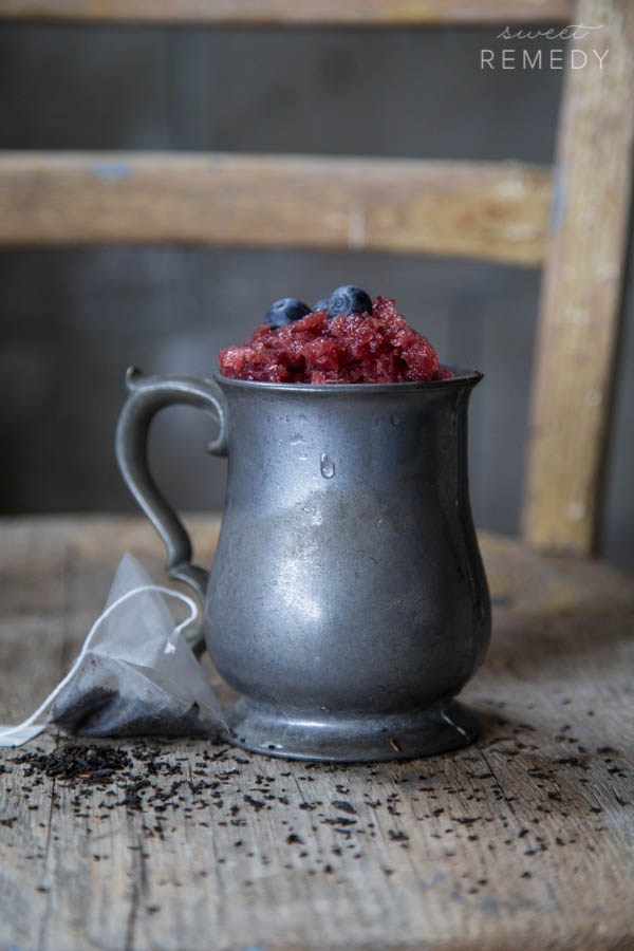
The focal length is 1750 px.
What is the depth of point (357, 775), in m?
0.538
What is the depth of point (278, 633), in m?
0.539
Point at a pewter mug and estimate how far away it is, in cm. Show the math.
Pixel: (332, 561)
Endpoints: (272, 384), (402, 758)
Size in the image = sqrt((402 - 272)^2 + (758 - 384)^2) = 396 px
Physical size: about 12.3 cm
Distance = focal length * physical size / size in the image = 1750 * 12.3 / 396 = 54.4 cm
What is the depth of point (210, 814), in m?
0.508
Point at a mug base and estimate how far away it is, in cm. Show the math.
Pixel: (350, 733)
Endpoints: (223, 735), (477, 733)
Size in the image = sqrt((477 - 223)^2 + (735 - 733)^2) = 254 px
Physical size: about 8.0 cm
Distance = focal length * physical size / size in the image = 1750 * 8.0 / 254 = 55.1 cm
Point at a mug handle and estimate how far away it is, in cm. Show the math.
Pixel: (138, 462)
Endpoints: (160, 377), (174, 578)
Size in the image = sqrt((174 - 160)^2 + (578 - 377)^2) = 201 px
Physical size: about 6.8 cm
Distance = focal length * physical size / size in the image = 1750 * 6.8 / 201 = 59.2 cm
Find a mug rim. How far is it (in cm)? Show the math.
Pixel: (357, 389)
Endpoints: (218, 383), (482, 376)
Size in the image = sqrt((482 - 218)^2 + (383 - 376)^2) = 264 px
Physical size: about 8.1 cm
Distance = focal length * physical size / size in the image = 1750 * 8.1 / 264 = 53.7 cm
